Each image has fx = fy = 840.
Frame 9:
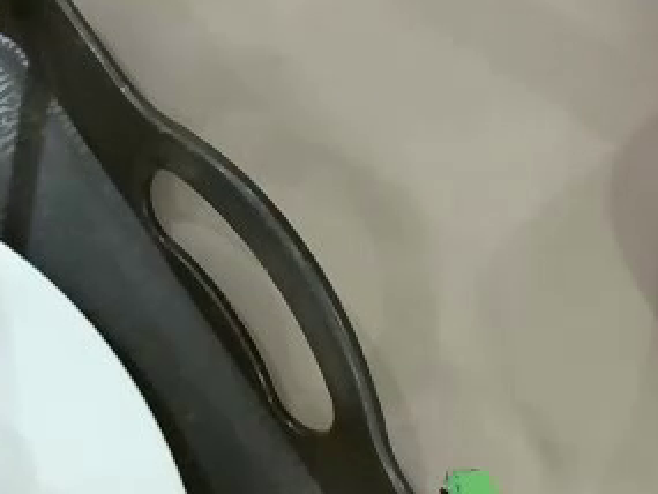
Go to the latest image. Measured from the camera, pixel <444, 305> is 24.5 cm away.
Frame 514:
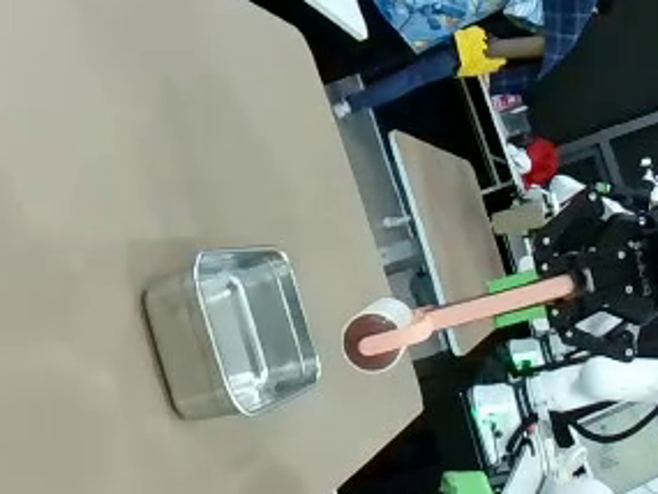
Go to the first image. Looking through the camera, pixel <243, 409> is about 23.7 cm away.
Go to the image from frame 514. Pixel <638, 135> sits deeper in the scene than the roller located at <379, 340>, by 376.9 cm.
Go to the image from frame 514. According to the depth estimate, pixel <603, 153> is 442.1 cm from the camera.
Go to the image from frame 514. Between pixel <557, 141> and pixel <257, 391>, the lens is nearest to pixel <257, 391>.
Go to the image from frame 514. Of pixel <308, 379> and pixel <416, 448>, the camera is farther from pixel <416, 448>.
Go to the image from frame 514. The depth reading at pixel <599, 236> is 59.5 cm.
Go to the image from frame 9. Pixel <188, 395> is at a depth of 23.7 cm.
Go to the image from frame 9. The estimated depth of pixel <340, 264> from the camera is 24.5 cm.
